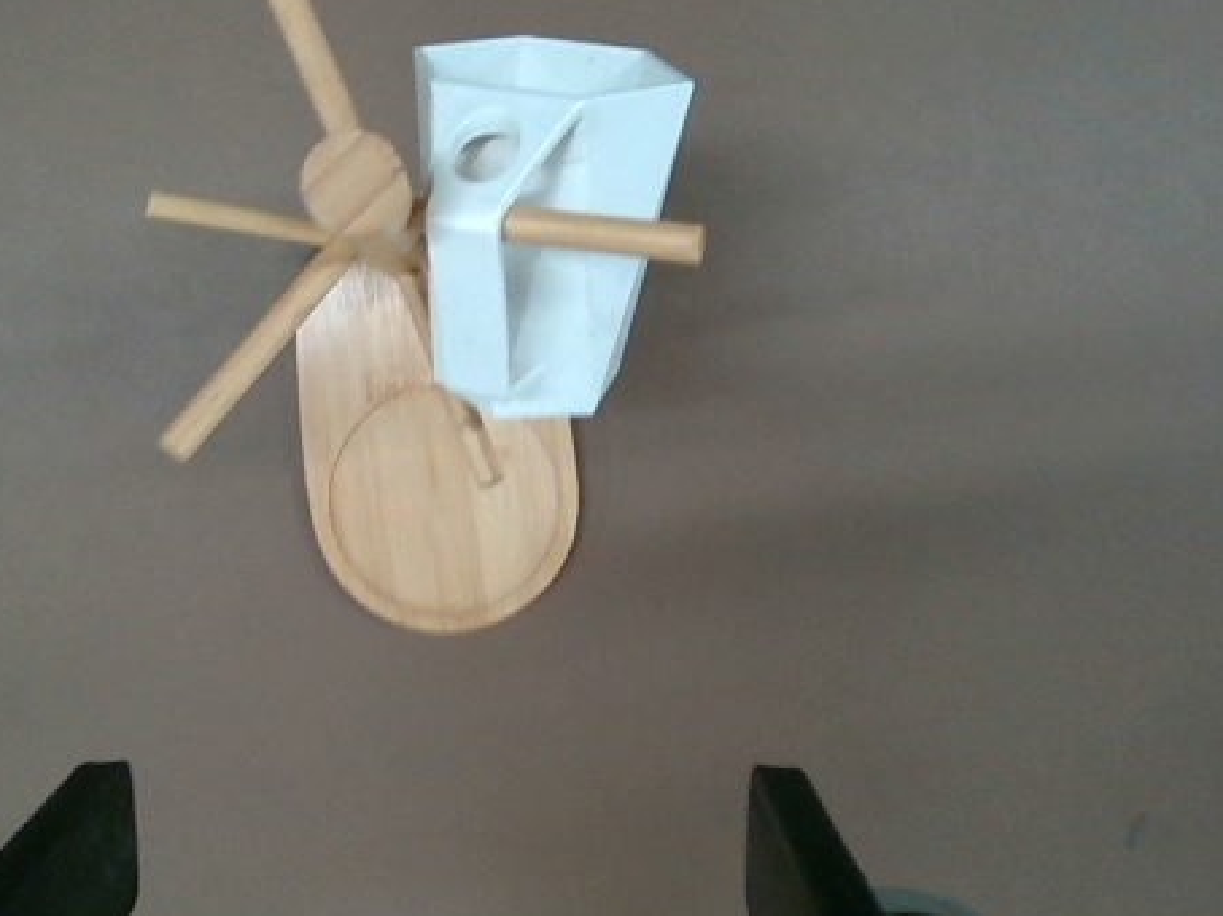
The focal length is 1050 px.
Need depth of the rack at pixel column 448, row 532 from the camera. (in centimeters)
Estimated at 53.8 cm.
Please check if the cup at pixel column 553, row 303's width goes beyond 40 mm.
yes
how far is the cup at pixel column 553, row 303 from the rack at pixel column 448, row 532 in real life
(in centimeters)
That's roughly 26.5 cm.
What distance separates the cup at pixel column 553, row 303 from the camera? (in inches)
About 11.5 in.
